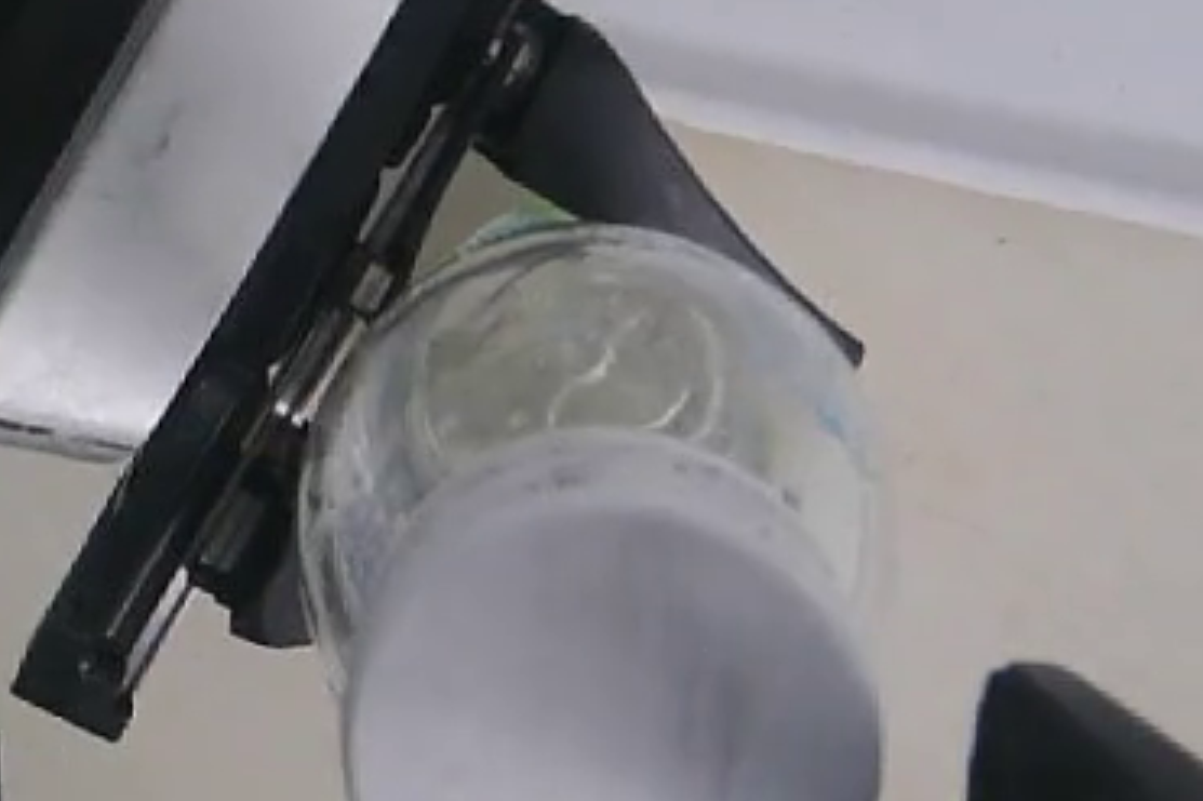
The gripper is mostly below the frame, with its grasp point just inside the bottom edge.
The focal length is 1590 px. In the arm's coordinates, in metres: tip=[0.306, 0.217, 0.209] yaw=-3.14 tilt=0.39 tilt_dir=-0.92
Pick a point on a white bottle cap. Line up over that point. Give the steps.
White bottle cap: at (604, 766)
Where the gripper would land: (492, 790)
Error right in the image ≈ 0.011 m
Error up in the image ≈ 0.009 m
Image right, in the arm's axes = (cos(yaw), sin(yaw)) = (cos(-3.14), sin(-3.14)) = (-1.000, -0.002)
Image up, in the arm's axes = (-sin(yaw), cos(yaw)) = (0.002, -1.000)
Move = error right · image right + error up · image up = 0.011 · (-1.000, -0.002) + 0.009 · (0.002, -1.000) = (-0.011, -0.009) m
Target = tip + move = (0.306, 0.217) + (-0.011, -0.009) = (0.295, 0.208) m
Length of the move = √((-0.011)² + (-0.009)²) = 0.014 m
Lined up before moving (within 0.02 m)? 0.014 < 0.02, so yes
